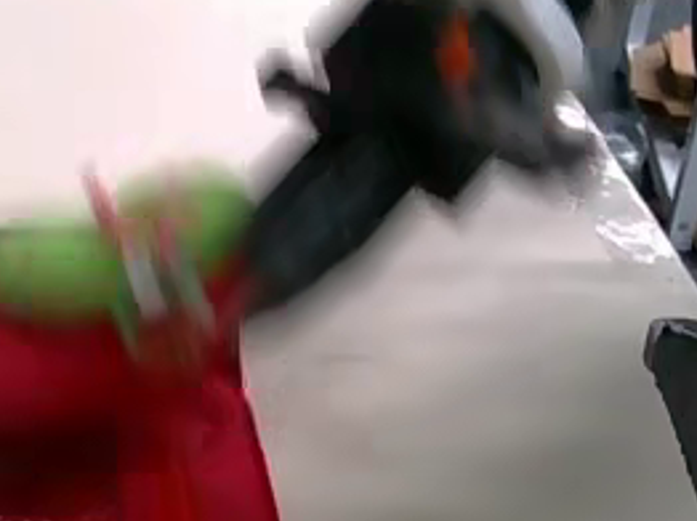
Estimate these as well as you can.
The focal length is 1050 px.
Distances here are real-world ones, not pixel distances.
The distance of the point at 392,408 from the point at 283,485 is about 0.049 metres.
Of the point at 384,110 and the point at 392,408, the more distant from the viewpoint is the point at 392,408.
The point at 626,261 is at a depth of 0.425 metres.
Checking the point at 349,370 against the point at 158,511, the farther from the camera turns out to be the point at 349,370.
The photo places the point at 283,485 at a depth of 0.331 metres.
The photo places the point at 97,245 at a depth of 0.308 metres.
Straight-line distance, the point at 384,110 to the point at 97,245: 0.094 metres.
